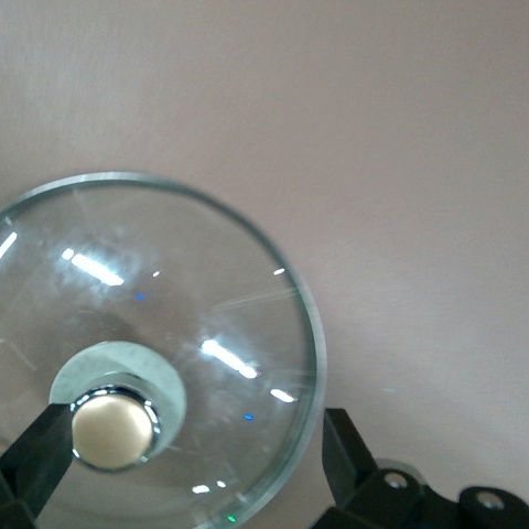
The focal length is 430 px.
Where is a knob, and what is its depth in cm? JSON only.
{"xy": [114, 427], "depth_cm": 19.9}
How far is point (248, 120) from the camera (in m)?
0.249
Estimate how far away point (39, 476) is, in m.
0.124
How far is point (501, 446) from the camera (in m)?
0.303
